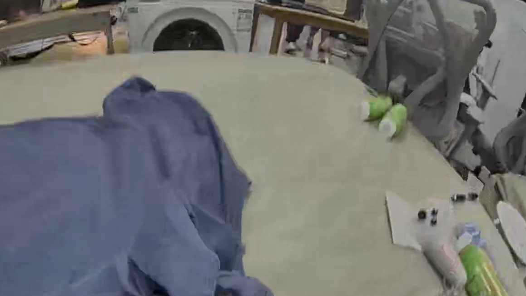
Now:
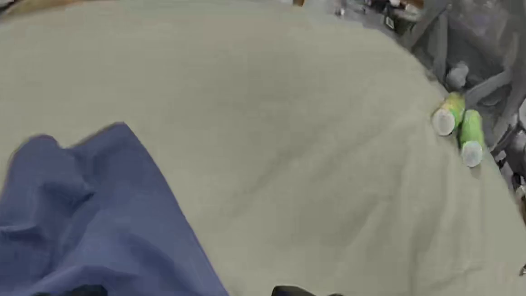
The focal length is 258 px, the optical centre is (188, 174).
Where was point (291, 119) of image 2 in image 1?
[241, 109]
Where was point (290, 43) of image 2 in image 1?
[251, 76]
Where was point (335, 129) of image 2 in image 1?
[267, 113]
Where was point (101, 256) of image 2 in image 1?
[144, 147]
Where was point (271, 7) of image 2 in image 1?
[247, 54]
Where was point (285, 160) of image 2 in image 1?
[234, 123]
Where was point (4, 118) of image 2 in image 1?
[78, 111]
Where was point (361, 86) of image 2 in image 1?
[295, 95]
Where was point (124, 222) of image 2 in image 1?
[154, 138]
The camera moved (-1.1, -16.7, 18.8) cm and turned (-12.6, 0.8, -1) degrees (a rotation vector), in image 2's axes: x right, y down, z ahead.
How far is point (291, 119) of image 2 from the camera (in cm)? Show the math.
Same point in image 1: (241, 109)
Lens distortion: too large to triangulate
Depth by eye ~ 25.4 cm
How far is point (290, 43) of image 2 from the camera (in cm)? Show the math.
Same point in image 1: (251, 76)
Lens distortion: too large to triangulate
Depth by eye ~ 38.3 cm
